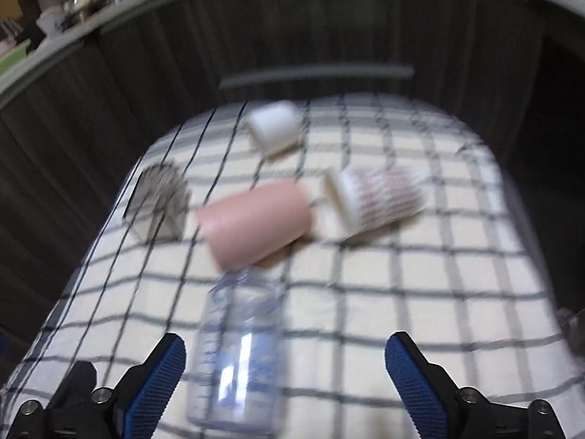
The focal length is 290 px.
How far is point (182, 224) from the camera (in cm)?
33.3
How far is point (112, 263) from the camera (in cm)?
32.9
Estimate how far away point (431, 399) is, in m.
0.070
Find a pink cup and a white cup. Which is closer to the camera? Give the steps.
Pink cup: at (243, 227), depth ≈ 24.6 cm
White cup: at (274, 126), depth ≈ 34.1 cm
Depths: 24.6 < 34.1
Closer to the camera: pink cup
